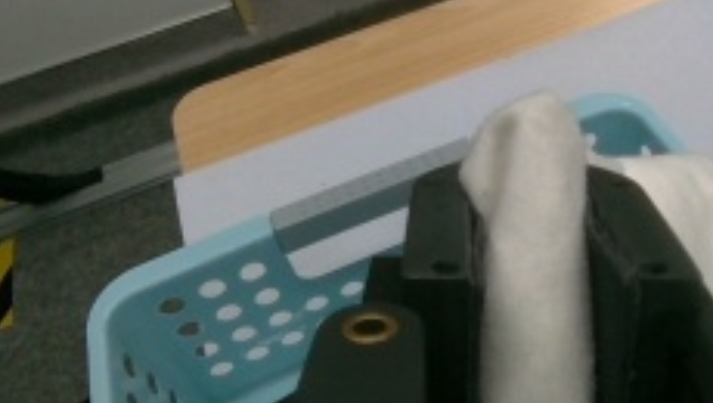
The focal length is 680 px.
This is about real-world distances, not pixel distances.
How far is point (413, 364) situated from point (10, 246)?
1.334 metres

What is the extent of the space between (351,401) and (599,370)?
39mm

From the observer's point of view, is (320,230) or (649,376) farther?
(320,230)

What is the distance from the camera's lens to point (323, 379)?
65 mm

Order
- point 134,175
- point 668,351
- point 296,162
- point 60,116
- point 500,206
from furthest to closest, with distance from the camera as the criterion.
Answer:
point 60,116 → point 134,175 → point 296,162 → point 500,206 → point 668,351

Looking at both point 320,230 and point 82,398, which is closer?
point 320,230

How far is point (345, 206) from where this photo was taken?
0.248 metres

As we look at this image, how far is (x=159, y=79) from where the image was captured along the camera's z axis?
1.445 m

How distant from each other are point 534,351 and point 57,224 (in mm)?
1301

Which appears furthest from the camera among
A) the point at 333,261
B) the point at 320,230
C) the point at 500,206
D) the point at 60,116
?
the point at 60,116

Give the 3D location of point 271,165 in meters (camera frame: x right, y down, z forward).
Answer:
(-0.045, -0.020, 0.381)

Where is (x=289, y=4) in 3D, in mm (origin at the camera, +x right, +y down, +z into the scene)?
(-143, -440, 1526)

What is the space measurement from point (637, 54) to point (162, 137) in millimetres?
1114

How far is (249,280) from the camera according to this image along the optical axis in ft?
0.852

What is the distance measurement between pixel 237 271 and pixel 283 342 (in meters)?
0.049

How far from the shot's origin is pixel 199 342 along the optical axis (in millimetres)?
271

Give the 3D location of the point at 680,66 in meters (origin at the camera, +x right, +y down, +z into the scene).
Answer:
(0.185, -0.077, 0.361)

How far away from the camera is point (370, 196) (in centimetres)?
24.7

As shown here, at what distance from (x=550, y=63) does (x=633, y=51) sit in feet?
0.164

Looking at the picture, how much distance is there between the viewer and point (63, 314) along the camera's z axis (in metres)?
1.143

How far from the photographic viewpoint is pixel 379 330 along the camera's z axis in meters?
0.074

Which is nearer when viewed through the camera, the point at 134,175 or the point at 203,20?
the point at 134,175

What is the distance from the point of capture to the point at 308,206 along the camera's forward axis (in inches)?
9.87
